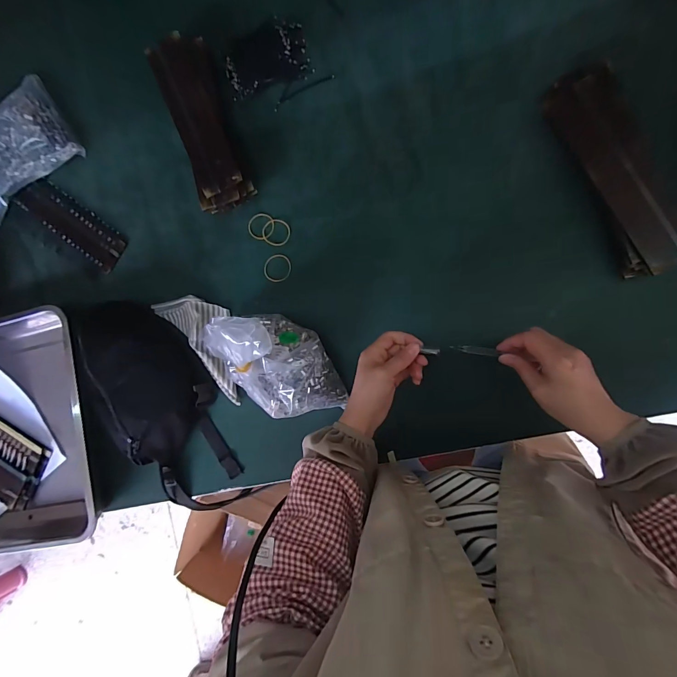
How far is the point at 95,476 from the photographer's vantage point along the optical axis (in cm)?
60.0

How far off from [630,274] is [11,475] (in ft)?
3.331

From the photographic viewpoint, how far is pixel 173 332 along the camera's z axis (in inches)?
23.92

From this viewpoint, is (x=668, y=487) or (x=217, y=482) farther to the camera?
(x=217, y=482)

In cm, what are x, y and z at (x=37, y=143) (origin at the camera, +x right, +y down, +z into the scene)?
(-53.8, -34.9, 64.4)

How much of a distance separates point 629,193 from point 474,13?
1.133 feet

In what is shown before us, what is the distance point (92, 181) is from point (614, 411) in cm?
84.3

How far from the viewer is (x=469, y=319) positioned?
506 mm

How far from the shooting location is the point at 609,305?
476 mm

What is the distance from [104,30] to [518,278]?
2.597 ft

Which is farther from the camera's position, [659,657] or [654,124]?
[654,124]

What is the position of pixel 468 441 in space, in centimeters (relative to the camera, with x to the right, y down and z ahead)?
(18.6, 14.6, 50.7)

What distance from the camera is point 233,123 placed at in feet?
1.942

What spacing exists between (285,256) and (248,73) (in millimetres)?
307

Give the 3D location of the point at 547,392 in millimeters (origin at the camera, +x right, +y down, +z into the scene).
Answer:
(218, 56, 369)

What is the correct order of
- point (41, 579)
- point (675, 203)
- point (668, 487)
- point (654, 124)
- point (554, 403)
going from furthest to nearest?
point (41, 579) > point (654, 124) > point (675, 203) > point (554, 403) > point (668, 487)

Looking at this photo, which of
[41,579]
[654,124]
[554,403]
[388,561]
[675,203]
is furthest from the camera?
[41,579]

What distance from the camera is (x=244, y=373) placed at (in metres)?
0.450

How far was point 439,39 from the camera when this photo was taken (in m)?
0.518

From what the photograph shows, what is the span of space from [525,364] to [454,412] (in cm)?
15.0

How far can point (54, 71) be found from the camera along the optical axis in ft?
2.080

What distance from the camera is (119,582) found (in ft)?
4.832
